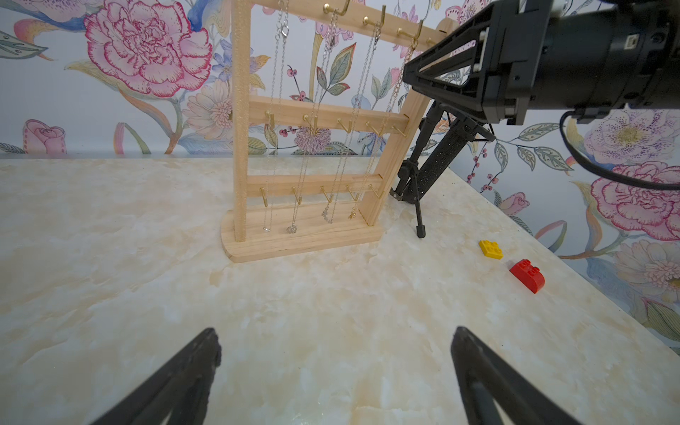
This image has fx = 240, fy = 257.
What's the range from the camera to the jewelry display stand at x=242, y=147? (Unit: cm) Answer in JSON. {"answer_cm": 23.5}
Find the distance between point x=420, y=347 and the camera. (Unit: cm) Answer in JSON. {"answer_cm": 28.3}
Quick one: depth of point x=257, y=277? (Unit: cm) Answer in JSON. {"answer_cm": 29.7}
